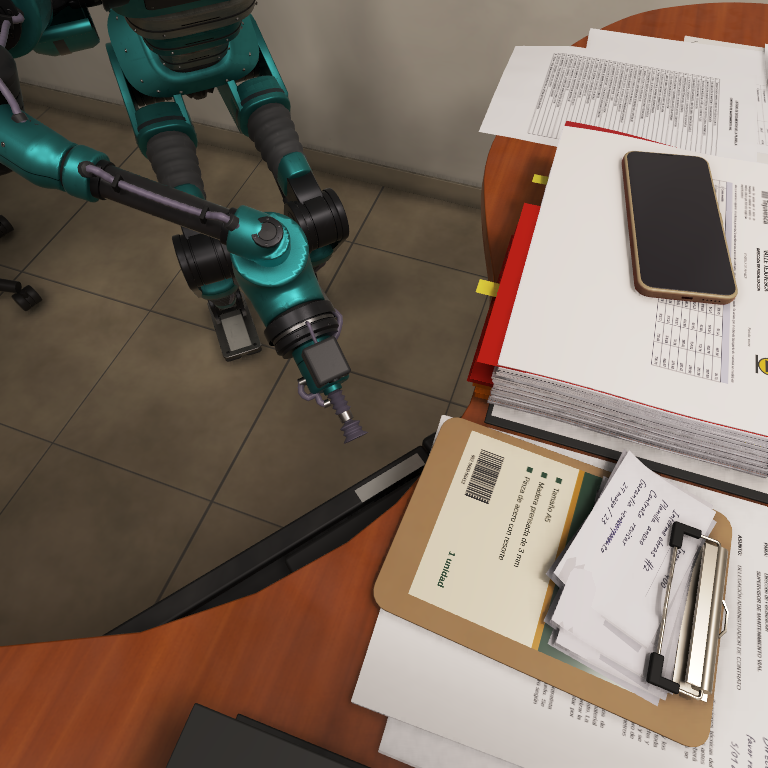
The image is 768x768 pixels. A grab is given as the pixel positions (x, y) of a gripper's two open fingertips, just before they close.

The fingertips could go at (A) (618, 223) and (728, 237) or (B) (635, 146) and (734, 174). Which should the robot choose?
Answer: A

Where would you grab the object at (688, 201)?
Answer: [[618, 219], [727, 229]]

